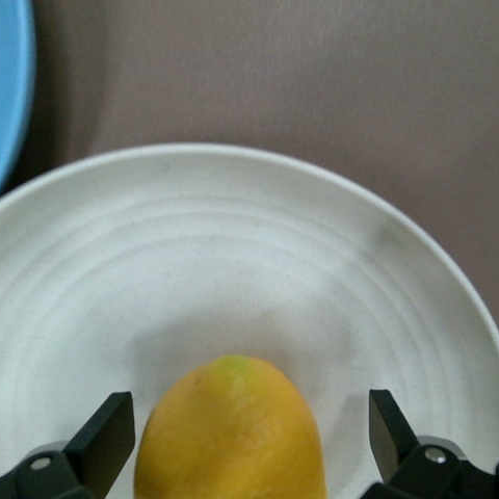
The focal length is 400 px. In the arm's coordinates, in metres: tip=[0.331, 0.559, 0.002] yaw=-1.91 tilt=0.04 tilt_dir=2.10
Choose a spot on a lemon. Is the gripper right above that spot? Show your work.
Lemon: pixel (230, 430)
Spot straight below the gripper: (251, 397)
Error right in the picture: about -0.002 m
Error up in the picture: about 0.013 m (measured parallel to the ground, though from here the point appears below the landing spot)
Picture right, in the arm's axes = (cos(yaw), sin(yaw)) = (cos(-1.91), sin(-1.91)) = (-0.333, -0.943)
Picture up, in the arm's axes = (-sin(yaw), cos(yaw)) = (0.943, -0.333)
Move = error right * picture right + error up * picture up = -0.002 * (-0.333, -0.943) + 0.013 * (0.943, -0.333) = (0.013, -0.002) m
Target = tip + move = (0.331, 0.559) + (0.013, -0.002) = (0.344, 0.557) m
Length of the move = sqrt(0.013^2 + (-0.002)^2) = 0.013 m
Lined up (within 0.02 m)? 0.013 < 0.02, so yes
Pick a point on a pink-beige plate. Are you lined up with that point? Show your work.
Pink-beige plate: pixel (255, 259)
Spot straight below the gripper: (251, 397)
Error right in the picture: about 0.003 m
Error up in the picture: about 0.057 m
Picture right, in the arm's axes = (cos(yaw), sin(yaw)) = (cos(-1.91), sin(-1.91)) = (-0.333, -0.943)
Picture up, in the arm's axes = (-sin(yaw), cos(yaw)) = (0.943, -0.333)
Move = error right * picture right + error up * picture up = 0.003 * (-0.333, -0.943) + 0.057 * (0.943, -0.333) = (0.053, -0.022) m
Target = tip + move = (0.331, 0.559) + (0.053, -0.022) = (0.384, 0.537) m
Length of the move = sqrt(0.053^2 + (-0.022)^2) = 0.057 m
Lined up (within 0.02 m)? 0.057 >= 0.02, so no
